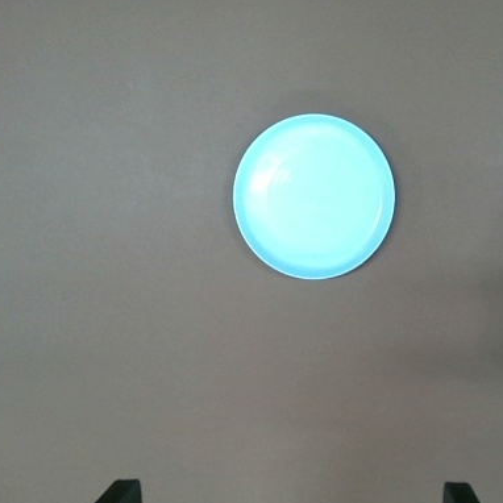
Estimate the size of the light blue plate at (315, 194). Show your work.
True size ≈ 18.3 cm
Edge pixels: (314, 115), (314, 278)
Size in the image = 278 - 115 = 163 px
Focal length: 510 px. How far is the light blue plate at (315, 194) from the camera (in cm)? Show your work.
Depth = focal length · true size / size in the image = 510 · 18.3 / 163 = 57.3 cm
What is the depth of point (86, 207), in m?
0.611
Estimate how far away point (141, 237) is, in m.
0.617
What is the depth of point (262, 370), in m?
0.646
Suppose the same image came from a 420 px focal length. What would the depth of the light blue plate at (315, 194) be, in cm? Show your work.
Depth = focal length · true size / size in the image = 420 · 18.3 / 163 = 47.2 cm
